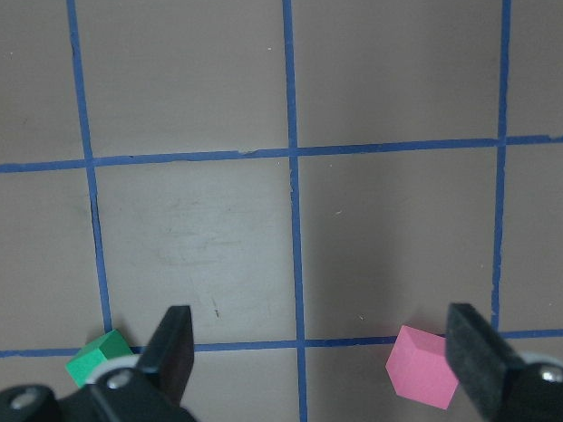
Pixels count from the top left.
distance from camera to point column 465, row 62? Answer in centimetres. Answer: 46.2
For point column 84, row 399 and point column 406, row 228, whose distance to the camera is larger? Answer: point column 406, row 228
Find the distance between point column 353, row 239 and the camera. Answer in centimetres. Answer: 49.9
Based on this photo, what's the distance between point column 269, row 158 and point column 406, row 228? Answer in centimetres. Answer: 18.0
